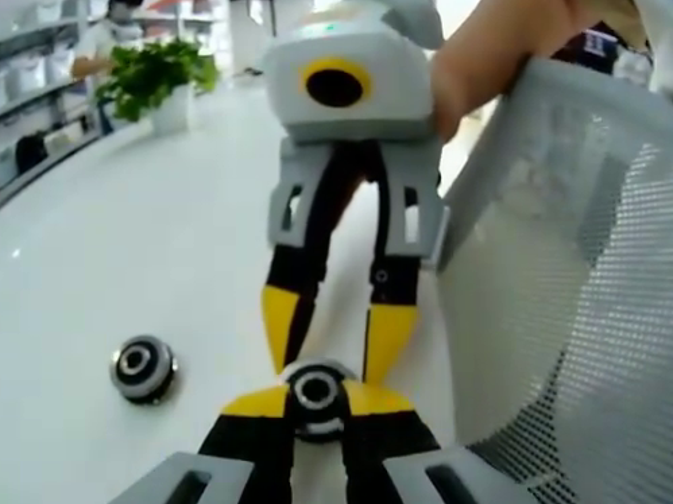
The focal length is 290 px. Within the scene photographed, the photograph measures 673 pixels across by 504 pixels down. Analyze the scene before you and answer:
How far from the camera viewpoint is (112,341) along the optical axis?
0.152 m

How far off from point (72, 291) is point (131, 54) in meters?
0.705

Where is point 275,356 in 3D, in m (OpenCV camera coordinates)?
(-0.030, 0.053, 0.136)

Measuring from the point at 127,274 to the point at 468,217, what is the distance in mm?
311

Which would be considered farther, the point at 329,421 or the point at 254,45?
the point at 254,45

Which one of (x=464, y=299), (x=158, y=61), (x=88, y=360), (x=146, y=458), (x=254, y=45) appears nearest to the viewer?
(x=146, y=458)

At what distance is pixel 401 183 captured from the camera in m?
0.130

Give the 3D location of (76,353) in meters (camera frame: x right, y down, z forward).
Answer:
(-0.192, 0.077, 0.138)

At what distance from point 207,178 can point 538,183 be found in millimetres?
386

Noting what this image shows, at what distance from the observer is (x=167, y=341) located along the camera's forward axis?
15.9 centimetres

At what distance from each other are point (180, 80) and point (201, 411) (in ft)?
2.484

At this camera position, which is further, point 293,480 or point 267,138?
point 267,138

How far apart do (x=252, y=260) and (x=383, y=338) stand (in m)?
0.138

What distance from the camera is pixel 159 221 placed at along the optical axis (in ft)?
0.907

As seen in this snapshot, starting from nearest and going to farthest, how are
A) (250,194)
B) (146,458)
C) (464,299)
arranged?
(146,458), (464,299), (250,194)

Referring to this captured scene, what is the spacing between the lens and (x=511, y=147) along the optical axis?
0.194m

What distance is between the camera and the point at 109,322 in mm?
165

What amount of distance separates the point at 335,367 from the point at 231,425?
0.069 meters

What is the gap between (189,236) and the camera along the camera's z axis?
0.252 metres

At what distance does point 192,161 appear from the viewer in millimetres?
427

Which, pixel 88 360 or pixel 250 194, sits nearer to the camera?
pixel 88 360

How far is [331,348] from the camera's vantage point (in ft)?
0.531

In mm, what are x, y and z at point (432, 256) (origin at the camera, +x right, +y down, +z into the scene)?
(43, 2, 123)
